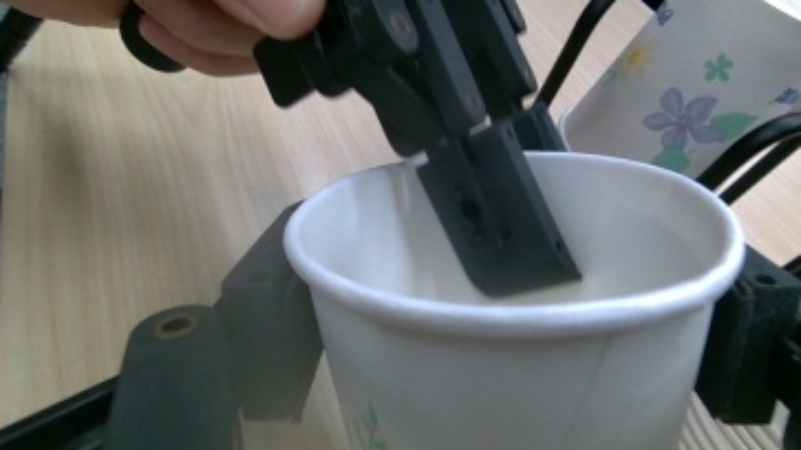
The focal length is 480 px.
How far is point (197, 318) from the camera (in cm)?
6.6
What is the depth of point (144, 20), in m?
0.131
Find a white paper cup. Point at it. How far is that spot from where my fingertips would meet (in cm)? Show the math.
Where the fingertips would meet: at (480, 226), depth ~ 11.2 cm
White paper cup: at (546, 376), depth ~ 5.5 cm
Forward = object depth - fingertip depth = 5.5 - 11.2 = -5.7 cm
Right of the fingertips ~ 0.3 cm
Down from the fingertips ~ 1.4 cm
Total distance = sqrt(forward**2 + right**2 + down**2) = sqrt((-5.7)**2 + 0.3**2 + 1.4**2) = 5.9 cm
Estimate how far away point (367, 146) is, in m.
0.260
